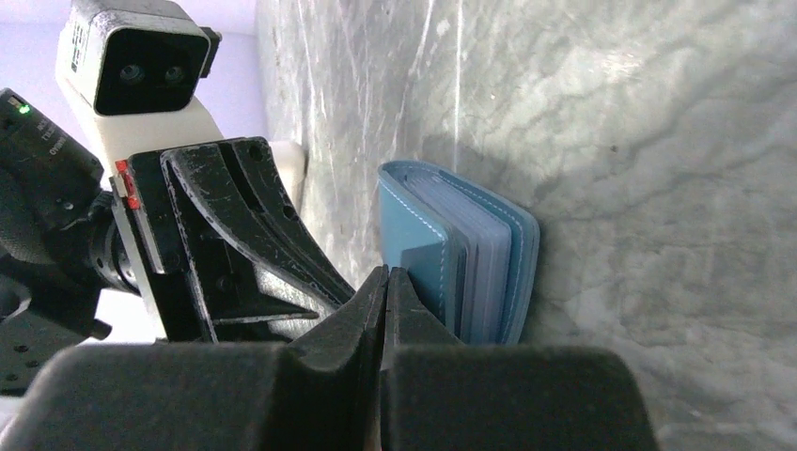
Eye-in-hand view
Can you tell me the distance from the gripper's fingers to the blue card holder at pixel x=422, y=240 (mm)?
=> 28 millimeters.
